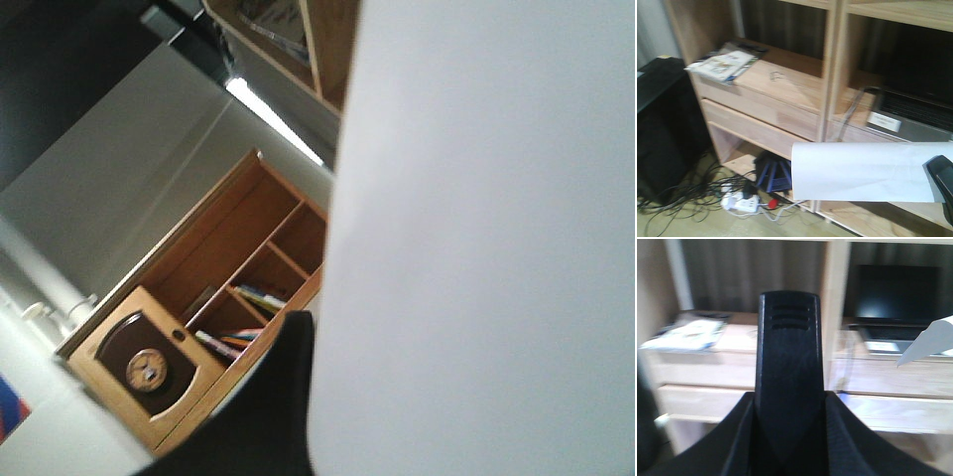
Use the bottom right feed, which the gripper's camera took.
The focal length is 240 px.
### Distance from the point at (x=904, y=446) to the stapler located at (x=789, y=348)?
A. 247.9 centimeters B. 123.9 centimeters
B. 123.9 centimeters

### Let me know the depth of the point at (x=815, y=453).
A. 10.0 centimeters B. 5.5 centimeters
A. 10.0 centimeters

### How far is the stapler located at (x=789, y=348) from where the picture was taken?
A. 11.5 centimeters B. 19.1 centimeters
A. 11.5 centimeters

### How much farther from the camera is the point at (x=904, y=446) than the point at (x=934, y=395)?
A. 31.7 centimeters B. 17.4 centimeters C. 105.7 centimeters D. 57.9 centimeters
A. 31.7 centimeters

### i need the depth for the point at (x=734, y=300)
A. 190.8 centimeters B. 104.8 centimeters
B. 104.8 centimeters

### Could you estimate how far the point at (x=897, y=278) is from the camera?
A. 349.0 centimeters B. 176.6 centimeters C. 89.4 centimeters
C. 89.4 centimeters

